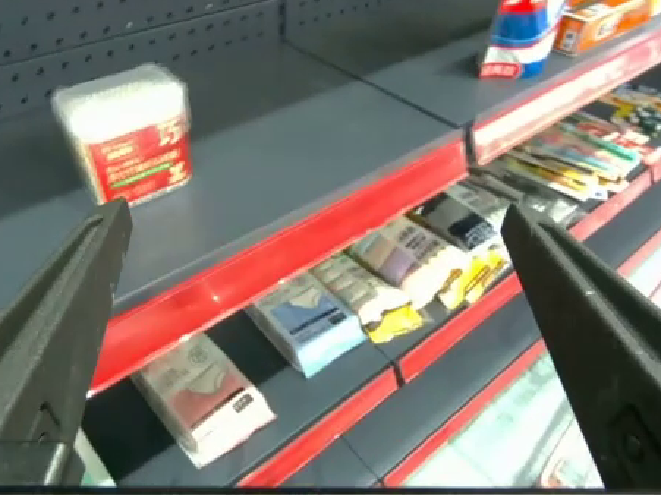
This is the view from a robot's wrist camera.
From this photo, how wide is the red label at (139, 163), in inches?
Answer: Roughly 3.0 inches.
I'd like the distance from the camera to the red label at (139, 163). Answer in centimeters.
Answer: It's about 38.3 centimeters away.
